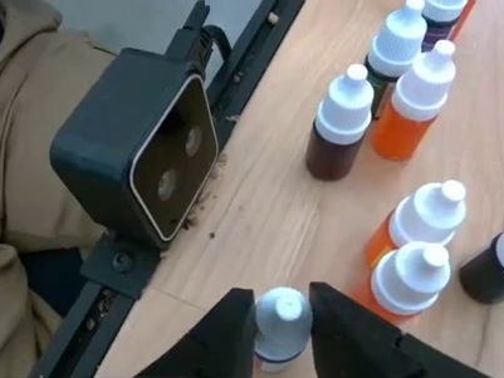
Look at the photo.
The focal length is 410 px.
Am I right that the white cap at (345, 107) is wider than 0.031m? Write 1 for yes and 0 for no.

0

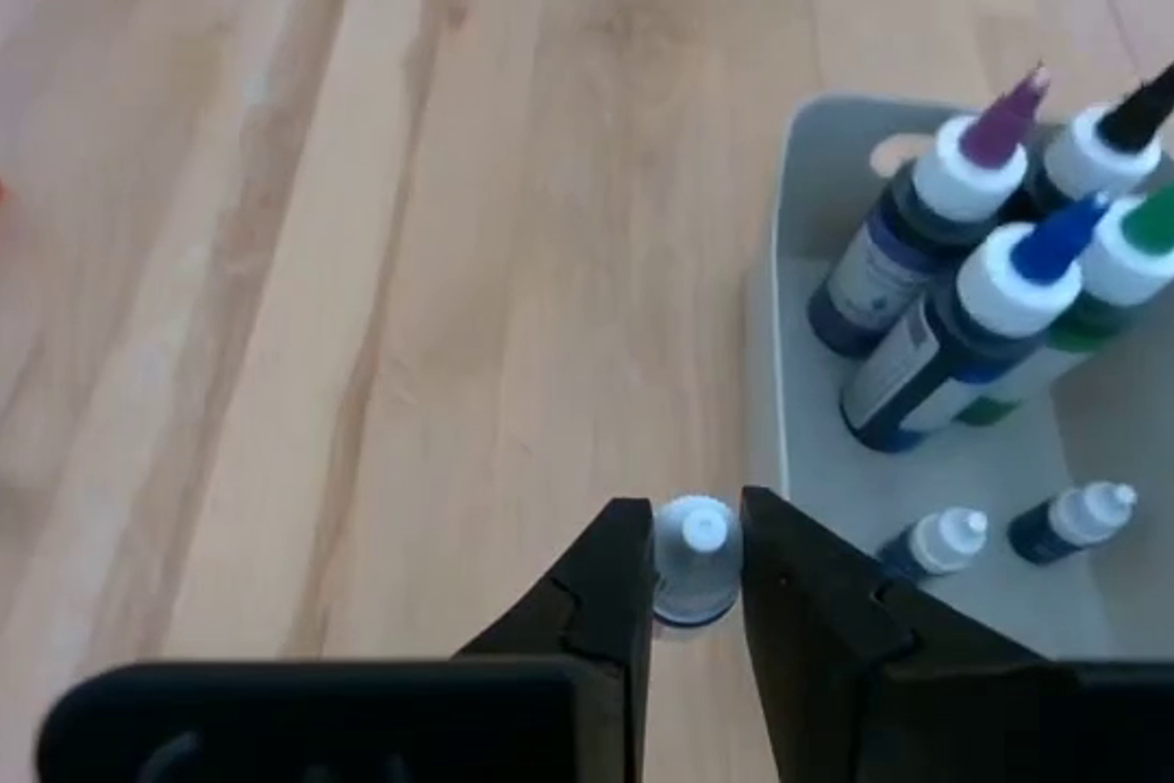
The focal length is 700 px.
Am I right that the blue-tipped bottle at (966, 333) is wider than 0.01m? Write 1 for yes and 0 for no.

1

